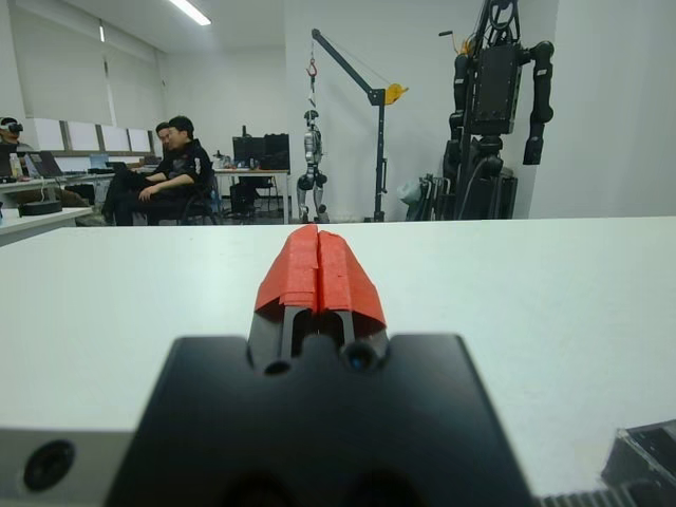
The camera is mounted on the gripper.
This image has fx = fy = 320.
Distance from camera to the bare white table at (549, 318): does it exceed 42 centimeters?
No.
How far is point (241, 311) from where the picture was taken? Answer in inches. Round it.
Estimated at 12 inches.
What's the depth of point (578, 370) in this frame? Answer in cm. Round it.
Estimated at 22 centimeters.
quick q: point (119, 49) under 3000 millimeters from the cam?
No.
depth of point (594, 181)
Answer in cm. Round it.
About 189 centimeters.
